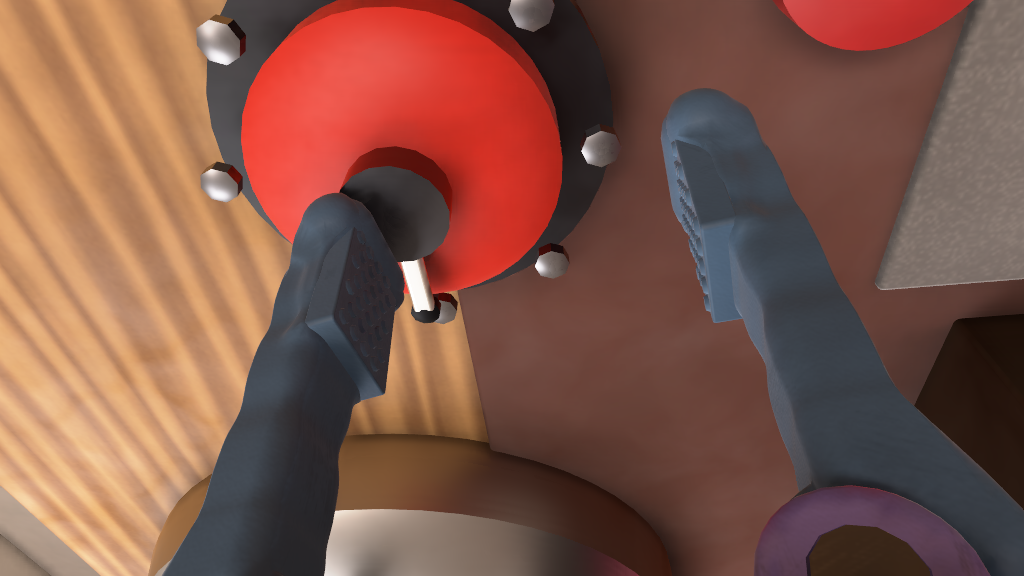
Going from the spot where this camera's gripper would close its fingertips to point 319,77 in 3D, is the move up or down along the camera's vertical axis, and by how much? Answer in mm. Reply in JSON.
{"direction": "up", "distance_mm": 28}

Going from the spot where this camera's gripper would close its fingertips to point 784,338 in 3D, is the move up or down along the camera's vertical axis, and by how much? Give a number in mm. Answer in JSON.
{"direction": "down", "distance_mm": 24}

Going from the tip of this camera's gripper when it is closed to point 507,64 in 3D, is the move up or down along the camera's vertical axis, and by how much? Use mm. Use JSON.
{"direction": "up", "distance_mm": 32}

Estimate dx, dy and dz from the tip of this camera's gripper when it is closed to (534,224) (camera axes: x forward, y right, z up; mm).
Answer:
(27, 4, -1)

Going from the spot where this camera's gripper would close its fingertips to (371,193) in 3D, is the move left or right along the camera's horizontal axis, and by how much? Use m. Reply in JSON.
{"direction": "left", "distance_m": 0.033}

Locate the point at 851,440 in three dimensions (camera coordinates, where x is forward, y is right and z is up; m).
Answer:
(0.063, 0.035, -0.016)

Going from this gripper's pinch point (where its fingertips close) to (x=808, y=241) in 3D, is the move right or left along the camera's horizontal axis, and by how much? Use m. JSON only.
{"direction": "right", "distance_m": 0.039}

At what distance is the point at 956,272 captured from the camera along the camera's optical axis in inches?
8.43

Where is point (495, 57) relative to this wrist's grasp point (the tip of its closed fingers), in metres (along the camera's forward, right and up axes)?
(0.002, -0.006, 0.033)

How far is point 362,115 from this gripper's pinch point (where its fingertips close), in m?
0.04

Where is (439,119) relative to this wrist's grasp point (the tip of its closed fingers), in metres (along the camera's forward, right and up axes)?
(0.003, -0.018, 0.020)

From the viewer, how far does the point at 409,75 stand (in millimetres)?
133

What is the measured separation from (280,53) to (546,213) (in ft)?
0.24

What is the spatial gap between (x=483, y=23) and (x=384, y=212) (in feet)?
0.16

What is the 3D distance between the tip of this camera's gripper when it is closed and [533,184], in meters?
0.02

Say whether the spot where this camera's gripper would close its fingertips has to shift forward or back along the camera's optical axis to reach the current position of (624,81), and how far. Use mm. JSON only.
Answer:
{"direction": "forward", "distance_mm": 41}

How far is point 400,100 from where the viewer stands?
13.5cm

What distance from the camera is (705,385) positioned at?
25.7cm

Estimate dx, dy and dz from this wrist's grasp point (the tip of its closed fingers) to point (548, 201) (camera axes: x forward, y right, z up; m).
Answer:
(0.024, 0.007, 0.005)
